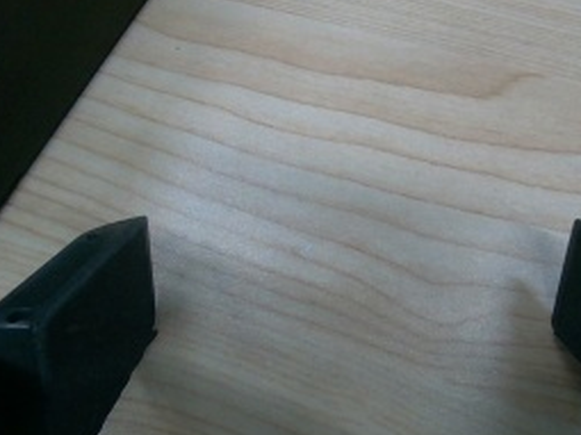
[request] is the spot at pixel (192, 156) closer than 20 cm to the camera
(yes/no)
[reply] Yes.
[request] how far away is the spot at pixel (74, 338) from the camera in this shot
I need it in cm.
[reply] 6.5 cm.
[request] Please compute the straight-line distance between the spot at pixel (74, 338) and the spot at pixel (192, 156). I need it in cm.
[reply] 6.3 cm.
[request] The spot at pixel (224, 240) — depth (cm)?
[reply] 10.9 cm.
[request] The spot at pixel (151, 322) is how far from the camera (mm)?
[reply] 99 mm.
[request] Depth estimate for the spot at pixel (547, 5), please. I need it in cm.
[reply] 14.1 cm.
